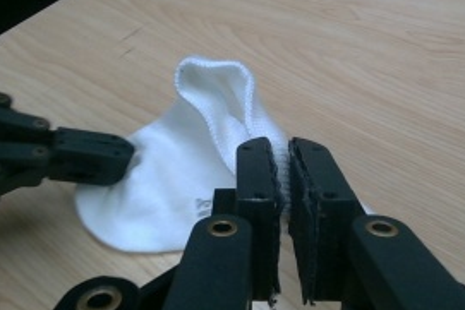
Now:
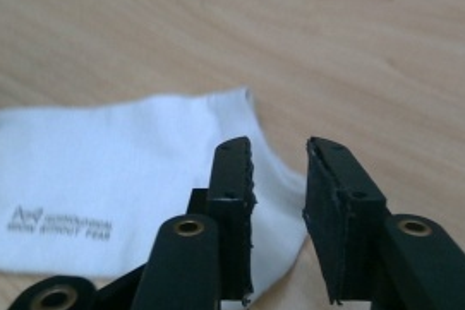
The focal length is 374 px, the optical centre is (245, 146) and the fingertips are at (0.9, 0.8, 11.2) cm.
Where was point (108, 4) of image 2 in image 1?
[235, 55]
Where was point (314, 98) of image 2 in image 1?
[438, 147]
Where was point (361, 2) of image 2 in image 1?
out of view
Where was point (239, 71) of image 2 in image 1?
[363, 119]
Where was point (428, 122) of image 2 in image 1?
out of view
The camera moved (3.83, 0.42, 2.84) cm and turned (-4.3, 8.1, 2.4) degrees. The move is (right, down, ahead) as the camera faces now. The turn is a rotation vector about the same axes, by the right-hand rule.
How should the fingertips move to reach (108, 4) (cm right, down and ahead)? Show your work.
Match in image 1: (235, 55)
Lens distortion: small
With the camera's turn undone = (235, 55) rotated by (4.3, -8.1, -2.4) degrees = (176, 25)
Parallax in x = 176 - 108 = 68 px
Pixels from centre = 176 - 245 = -69 px
Depth = (focal length · move right - pixels from centre · move ahead) / parallax = (374 · 3.83 - (-69) · 2.84) / 68 = (1432.42 - (-195.96)) / 68 = 1628.38 / 68 = 23.9 cm
Right of the camera = (x - centre x) · depth / focal length = (108 - 245) · 23.9 / 374 = -8.8 cm
Down from the camera = (y - centre y) · depth / focal length = (4 - 146) · 23.9 / 374 = -9.1 cm
Offset = (right, down, depth) - fingertips = (-8.8, -9.1, 23.9) - (0.9, 0.8, 11.2) = (-9.7, -9.9, 12.7) cm
If I closed now, would that point be between the fingertips? no
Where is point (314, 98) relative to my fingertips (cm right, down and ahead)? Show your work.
Match in image 1: (438, 147)
Lens distortion: small
With the camera's turn undone = (438, 147) rotated by (4.3, -8.1, -2.4) degrees = (375, 113)
Parallax in x = 375 - 314 = 61 px
Pixels from centre = 375 - 245 = 130 px
Depth = (focal length · move right - pixels from centre · move ahead) / parallax = (374 · 3.83 - 130 · 2.84) / 61 = (1432.42 - 369.2) / 61 = 1063.22 / 61 = 17.4 cm
Right of the camera = (x - centre x) · depth / focal length = (314 - 245) · 17.4 / 374 = 3.2 cm
Down from the camera = (y - centre y) · depth / focal length = (98 - 146) · 17.4 / 374 = -2.2 cm
Offset = (right, down, depth) - fingertips = (3.2, -2.2, 17.4) - (0.9, 0.8, 11.2) = (2.3, -3.0, 6.2) cm
If I closed now, would that point be between the fingertips? no
